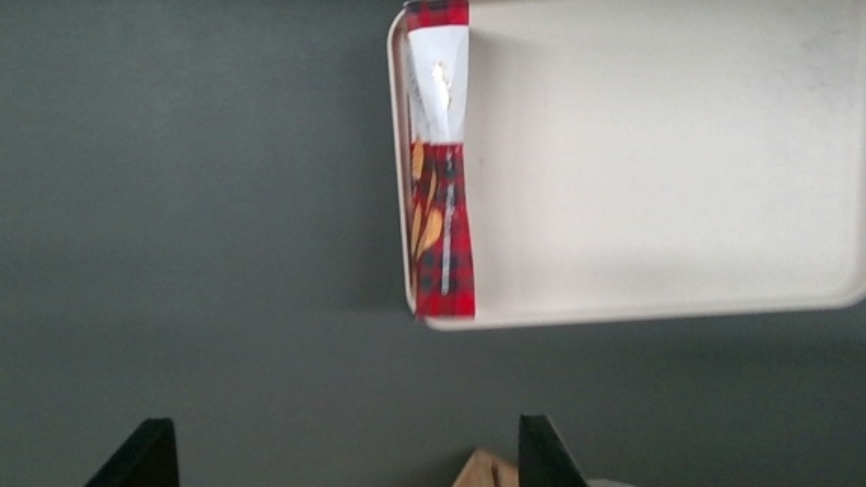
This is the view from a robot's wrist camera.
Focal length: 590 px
In the left-right direction, the box at column 440, row 204 is displaced from the claw by 1.9 in to the right.
The forward offset of the box at column 440, row 204 from the gripper's fingertips along the gripper's axis is 9.3 in.
To point right at the box at column 440, row 204, the image-frame shift for the gripper is up.
